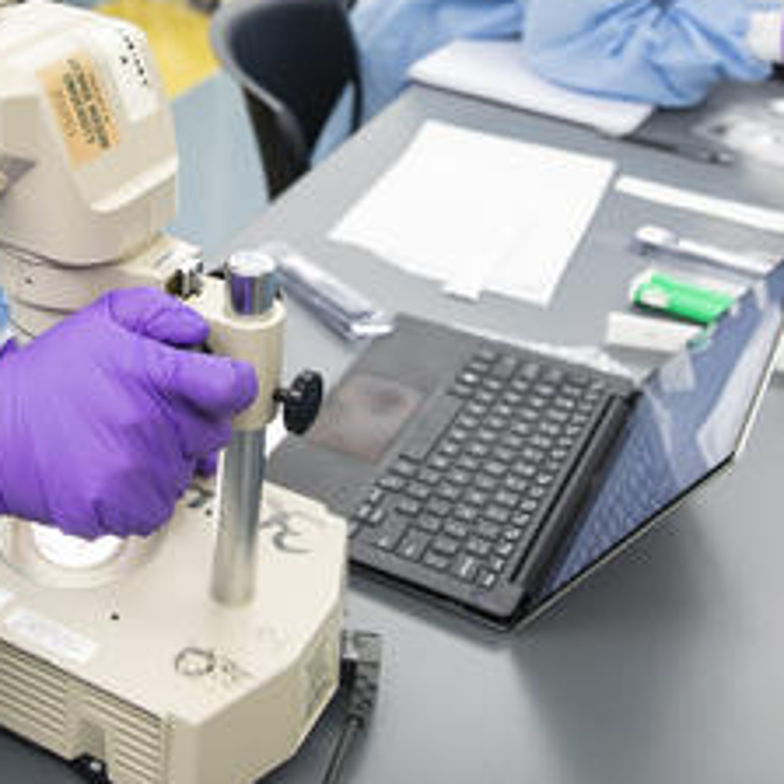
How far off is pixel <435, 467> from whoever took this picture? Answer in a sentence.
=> The camera depth at pixel <435, 467> is 82.4 centimetres.
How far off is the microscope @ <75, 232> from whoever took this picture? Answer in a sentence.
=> The camera depth at the microscope @ <75, 232> is 60.2 centimetres.
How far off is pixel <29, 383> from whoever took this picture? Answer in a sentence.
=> The camera depth at pixel <29, 383> is 62.2 centimetres.
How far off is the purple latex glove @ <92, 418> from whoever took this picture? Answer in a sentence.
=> The camera depth at the purple latex glove @ <92, 418> is 60.1 centimetres.
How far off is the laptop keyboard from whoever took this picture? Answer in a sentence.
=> The camera depth at the laptop keyboard is 81.9 centimetres.
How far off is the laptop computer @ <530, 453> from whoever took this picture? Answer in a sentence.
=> The camera depth at the laptop computer @ <530, 453> is 83.5 centimetres.
